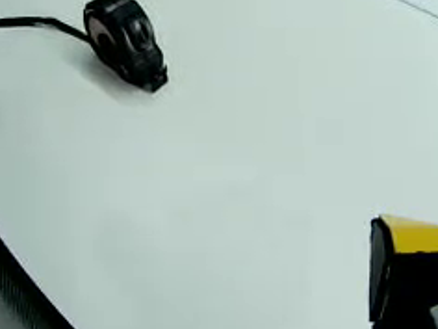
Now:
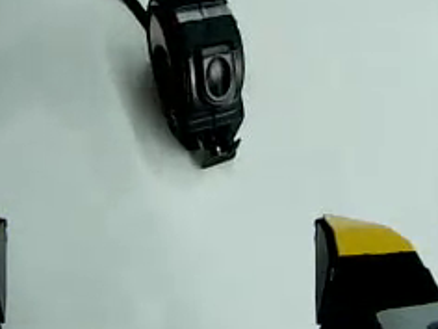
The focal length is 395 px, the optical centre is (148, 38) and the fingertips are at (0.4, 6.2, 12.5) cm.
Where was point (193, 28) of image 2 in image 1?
[117, 12]
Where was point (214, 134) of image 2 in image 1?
[151, 68]
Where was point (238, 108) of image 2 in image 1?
[157, 49]
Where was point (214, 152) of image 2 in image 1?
[155, 80]
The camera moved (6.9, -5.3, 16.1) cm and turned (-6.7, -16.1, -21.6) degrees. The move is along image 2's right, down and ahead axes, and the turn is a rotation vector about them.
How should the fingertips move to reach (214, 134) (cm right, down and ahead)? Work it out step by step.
Match in image 1: (151, 68)
Lens distortion: small
Corrected for the turn = (151, 68) rotated by (6.7, 16.1, 21.6) degrees = (259, 43)
Disparity in y = 43 − 134 = -91 px
Pixels from centre = 43 − 38 = 5 px
Depth = (focal length × move down − pixels from centre × move ahead) / disparity = (395 × (-5.3) − 5 × 16.1) / (-91) = (-2093.5 − 80.5) / (-91) = -2174 / (-91) = 23.9 cm
Right of the camera ≈ 4.1 cm
Down from the camera ≈ 6.0 cm
From the fingertips = (right, down, depth) − fingertips = (4.1, 6.0, 23.9) − (0.4, 6.2, 12.5) = (3.7, -0.2, 11.4) cm
Between the fingers? no
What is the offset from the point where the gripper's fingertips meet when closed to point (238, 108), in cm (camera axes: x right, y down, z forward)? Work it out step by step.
Match in image 1: (157, 49)
Lens distortion: small
Corrected for the turn = (157, 49) rotated by (6.7, 16.1, 21.6) degrees = (273, 27)
Disparity in y = 27 − 108 = -81 px
Pixels from centre = 27 − 38 = -11 px
Depth = (focal length × move down − pixels from centre × move ahead) / disparity = (395 × (-5.3) − (-11) × 16.1) / (-81) = (-2093.5 − (-177.1)) / (-81) = -1916.4 / (-81) = 23.7 cm
Right of the camera ≈ 5.5 cm
Down from the camera ≈ 4.3 cm
From the fingertips = (right, down, depth) − fingertips = (5.5, 4.3, 23.7) − (0.4, 6.2, 12.5) = (5.1, -1.9, 11.2) cm
Between the fingers? no
